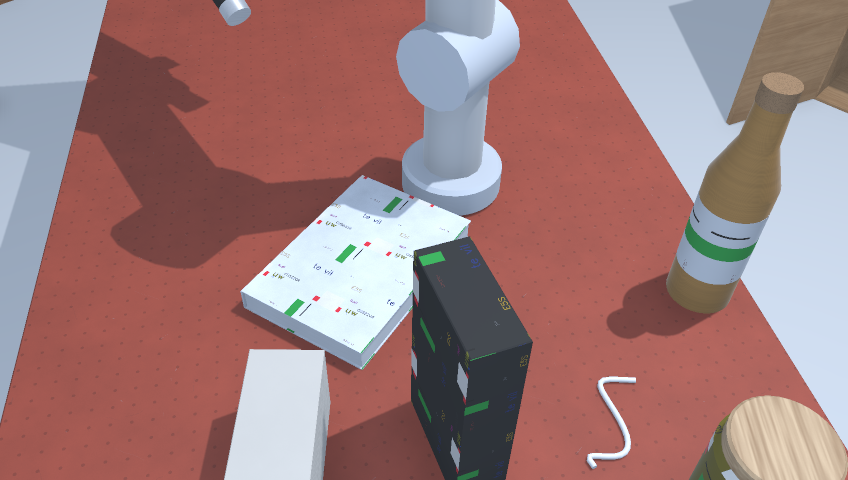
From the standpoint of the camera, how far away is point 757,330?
0.698 m

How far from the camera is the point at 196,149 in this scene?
0.867 m

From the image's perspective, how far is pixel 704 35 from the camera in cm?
246.5

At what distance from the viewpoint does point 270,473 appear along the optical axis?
1.669 ft

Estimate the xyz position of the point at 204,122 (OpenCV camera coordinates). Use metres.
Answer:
(-0.259, -0.139, 0.903)

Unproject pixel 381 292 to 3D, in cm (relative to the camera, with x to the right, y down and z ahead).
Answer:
(-3.8, 4.7, 68.9)

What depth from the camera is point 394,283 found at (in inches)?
27.45

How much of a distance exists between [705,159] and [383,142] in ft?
4.516

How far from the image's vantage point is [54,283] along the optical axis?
720 millimetres

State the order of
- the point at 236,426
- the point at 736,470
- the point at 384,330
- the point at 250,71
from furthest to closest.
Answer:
the point at 250,71
the point at 384,330
the point at 236,426
the point at 736,470

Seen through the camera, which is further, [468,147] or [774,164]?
[468,147]

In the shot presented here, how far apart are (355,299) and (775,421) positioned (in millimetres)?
351

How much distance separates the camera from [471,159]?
0.776 m

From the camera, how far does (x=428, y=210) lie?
0.768 metres

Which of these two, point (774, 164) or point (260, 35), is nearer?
point (774, 164)

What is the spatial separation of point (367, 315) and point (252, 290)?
0.355 feet

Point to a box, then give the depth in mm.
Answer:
(465, 361), 457 mm

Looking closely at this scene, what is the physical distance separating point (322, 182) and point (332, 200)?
0.032 metres
